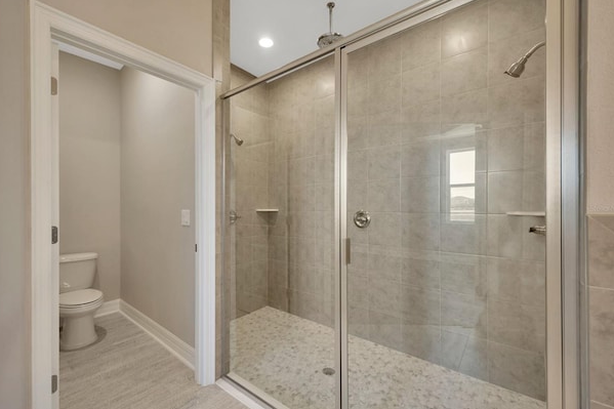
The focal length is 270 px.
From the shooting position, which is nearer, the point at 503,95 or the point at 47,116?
the point at 47,116

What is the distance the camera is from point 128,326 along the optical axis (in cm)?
257

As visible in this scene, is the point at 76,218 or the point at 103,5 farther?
the point at 76,218

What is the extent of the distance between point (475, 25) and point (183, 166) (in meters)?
2.00

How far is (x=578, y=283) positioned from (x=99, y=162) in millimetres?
3717

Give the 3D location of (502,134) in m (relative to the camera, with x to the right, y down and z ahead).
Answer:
(1.06, -0.38, 1.53)

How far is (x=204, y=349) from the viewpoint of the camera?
1.76m

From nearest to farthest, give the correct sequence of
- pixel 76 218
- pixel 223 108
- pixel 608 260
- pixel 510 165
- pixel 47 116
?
pixel 608 260
pixel 47 116
pixel 510 165
pixel 223 108
pixel 76 218

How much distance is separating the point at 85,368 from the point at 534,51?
10.6ft

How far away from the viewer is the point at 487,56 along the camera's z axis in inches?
60.0

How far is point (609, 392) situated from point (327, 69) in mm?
1655

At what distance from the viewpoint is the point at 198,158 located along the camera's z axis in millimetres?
1780

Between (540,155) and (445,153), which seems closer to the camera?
(540,155)

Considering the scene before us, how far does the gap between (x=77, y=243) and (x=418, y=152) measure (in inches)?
129

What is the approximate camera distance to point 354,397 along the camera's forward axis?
1.56m

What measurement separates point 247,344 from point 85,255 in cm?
187

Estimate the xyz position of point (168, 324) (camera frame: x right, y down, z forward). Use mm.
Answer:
(-1150, 995, 2209)

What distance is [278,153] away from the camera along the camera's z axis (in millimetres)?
2122

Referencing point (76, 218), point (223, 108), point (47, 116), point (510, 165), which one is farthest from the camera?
point (76, 218)

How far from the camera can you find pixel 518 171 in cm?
146

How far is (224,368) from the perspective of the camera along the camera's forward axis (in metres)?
1.84

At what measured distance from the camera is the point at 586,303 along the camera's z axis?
0.81 m

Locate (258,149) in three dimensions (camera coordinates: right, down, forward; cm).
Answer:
(-37, -42, 208)
